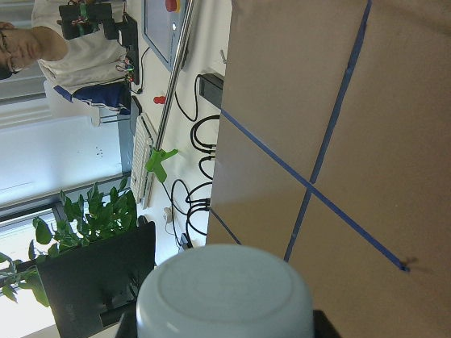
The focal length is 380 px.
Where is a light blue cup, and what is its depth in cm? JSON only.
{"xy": [226, 310], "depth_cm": 10.9}
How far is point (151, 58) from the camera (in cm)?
106.4
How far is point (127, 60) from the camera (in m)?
1.215
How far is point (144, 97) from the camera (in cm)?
121.3
